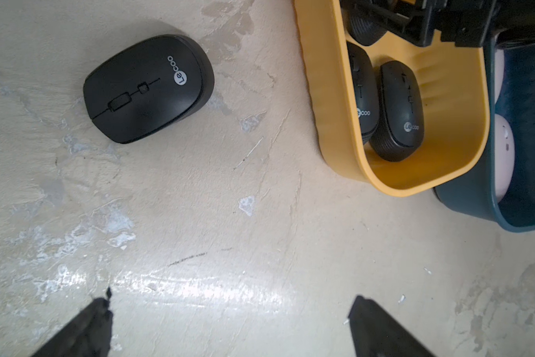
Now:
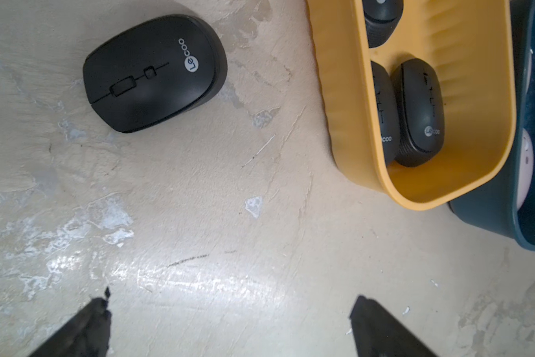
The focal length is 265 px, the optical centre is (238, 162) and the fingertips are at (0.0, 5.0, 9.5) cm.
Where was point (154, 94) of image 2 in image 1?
[147, 107]
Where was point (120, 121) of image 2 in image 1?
[118, 134]
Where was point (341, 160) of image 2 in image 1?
[327, 154]
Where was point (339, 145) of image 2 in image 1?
[325, 139]
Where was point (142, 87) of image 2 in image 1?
[136, 101]
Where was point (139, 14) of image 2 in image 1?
[132, 36]
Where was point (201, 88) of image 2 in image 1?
[191, 99]
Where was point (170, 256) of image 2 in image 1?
[170, 256]
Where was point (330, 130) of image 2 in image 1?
[317, 125]
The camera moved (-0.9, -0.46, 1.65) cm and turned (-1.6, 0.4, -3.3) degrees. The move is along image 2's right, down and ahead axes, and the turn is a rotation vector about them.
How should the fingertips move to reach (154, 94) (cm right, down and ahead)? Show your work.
In image 1: (147, 107)
Lens distortion: small
Corrected for the turn = (147, 107) rotated by (1.6, -0.4, 3.3) degrees = (148, 94)
Disparity in x = 148 - 154 = -6 px, too small to triangulate
Depth by eye ≈ 16.8 cm
Right of the camera ≈ -5.4 cm
Down from the camera ≈ -4.0 cm
Offset = (right, down, depth) - fingertips = (-5.4, -4.0, 16.8) - (0.0, 5.0, 9.5) = (-5.4, -9.0, 7.3) cm
If I closed now, would that point be between the fingertips? no
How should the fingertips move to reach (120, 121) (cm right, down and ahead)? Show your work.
In image 1: (118, 134)
Lens distortion: small
Corrected for the turn = (118, 134) rotated by (1.6, -0.4, 3.3) degrees = (117, 119)
Disparity in x = 117 - 120 = -3 px, too small to triangulate
Depth by eye ≈ 17.1 cm
Right of the camera = (x - centre x) * depth / focal length = (120 - 238) * 17.1 / 265 = -7.6 cm
Down from the camera = (y - centre y) * depth / focal length = (121 - 162) * 17.1 / 265 = -2.6 cm
Offset = (right, down, depth) - fingertips = (-7.6, -2.6, 17.1) - (0.0, 5.0, 9.5) = (-7.6, -7.6, 7.6) cm
If I closed now, would that point be between the fingertips? no
